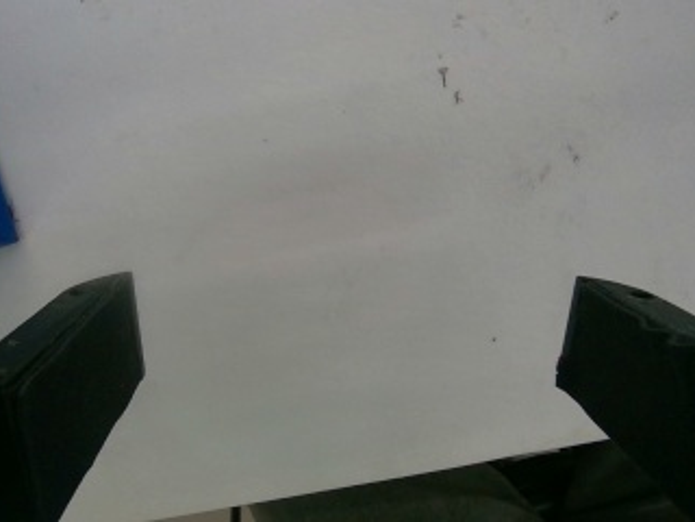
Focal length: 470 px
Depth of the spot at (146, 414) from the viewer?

19.9 centimetres

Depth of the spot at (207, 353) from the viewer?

19.7 centimetres

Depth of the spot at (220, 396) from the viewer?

20.0 centimetres

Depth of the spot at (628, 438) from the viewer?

8.1 centimetres

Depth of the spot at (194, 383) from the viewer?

19.9 centimetres

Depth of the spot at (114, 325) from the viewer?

8.1 centimetres

